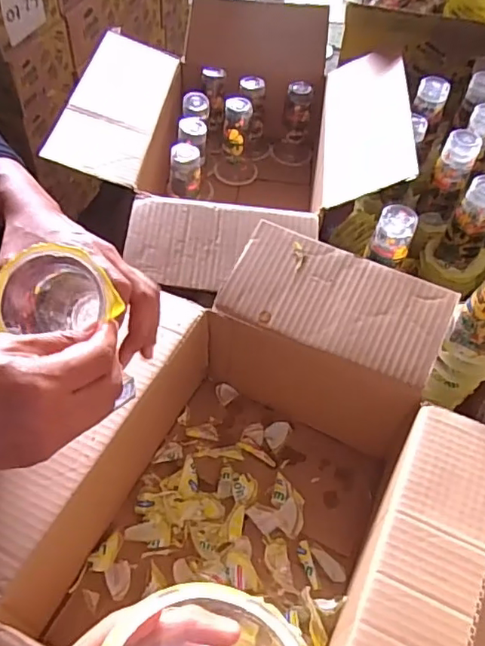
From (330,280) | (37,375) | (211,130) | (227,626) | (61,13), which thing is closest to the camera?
(227,626)

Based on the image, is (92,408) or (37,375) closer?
(37,375)

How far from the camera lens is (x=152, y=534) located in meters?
0.55

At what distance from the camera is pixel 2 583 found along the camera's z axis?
405 mm

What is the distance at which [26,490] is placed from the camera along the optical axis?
1.480 ft

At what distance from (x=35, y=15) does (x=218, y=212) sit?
0.90 meters

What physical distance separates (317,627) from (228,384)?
274 millimetres

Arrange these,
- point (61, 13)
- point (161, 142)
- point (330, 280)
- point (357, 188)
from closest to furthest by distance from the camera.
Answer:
point (330, 280) → point (357, 188) → point (161, 142) → point (61, 13)

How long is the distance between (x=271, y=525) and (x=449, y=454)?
194 mm

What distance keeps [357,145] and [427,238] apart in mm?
159

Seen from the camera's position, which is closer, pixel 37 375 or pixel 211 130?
pixel 37 375

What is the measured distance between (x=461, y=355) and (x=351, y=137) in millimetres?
354

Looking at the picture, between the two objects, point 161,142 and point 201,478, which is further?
point 161,142

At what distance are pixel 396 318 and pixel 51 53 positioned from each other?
1.17m

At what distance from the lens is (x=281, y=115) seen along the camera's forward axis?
0.91 meters

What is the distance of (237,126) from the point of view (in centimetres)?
84.6

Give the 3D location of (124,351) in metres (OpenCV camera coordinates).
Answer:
(-0.083, 0.020, 0.385)

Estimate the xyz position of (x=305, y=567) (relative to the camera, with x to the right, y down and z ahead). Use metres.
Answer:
(0.062, 0.242, 0.539)

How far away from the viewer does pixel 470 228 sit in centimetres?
65.9

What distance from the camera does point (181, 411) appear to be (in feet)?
2.07

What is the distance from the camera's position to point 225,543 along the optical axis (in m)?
0.55

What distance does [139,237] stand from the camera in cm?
65.4

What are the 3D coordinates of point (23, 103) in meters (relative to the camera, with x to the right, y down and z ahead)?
(-0.503, -0.504, 1.260)
